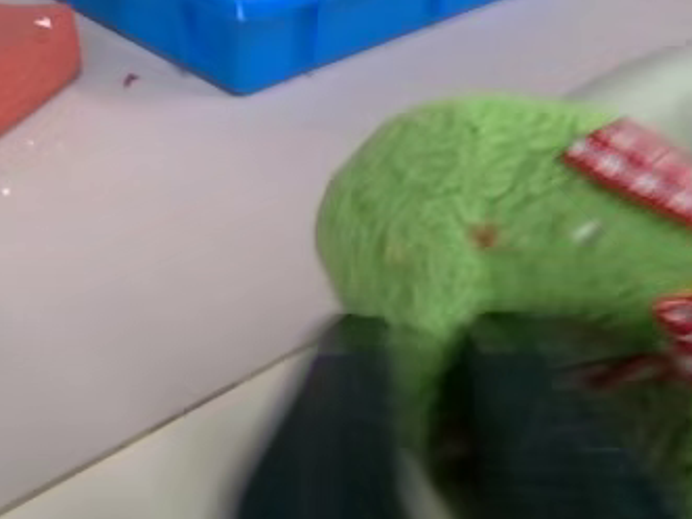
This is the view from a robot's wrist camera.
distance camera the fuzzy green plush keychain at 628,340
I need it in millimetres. 93 mm
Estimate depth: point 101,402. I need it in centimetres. 27.1 cm
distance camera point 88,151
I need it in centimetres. 40.0 cm
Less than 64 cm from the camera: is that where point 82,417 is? Yes
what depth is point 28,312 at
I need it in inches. 12.0 in
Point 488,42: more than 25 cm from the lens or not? Yes
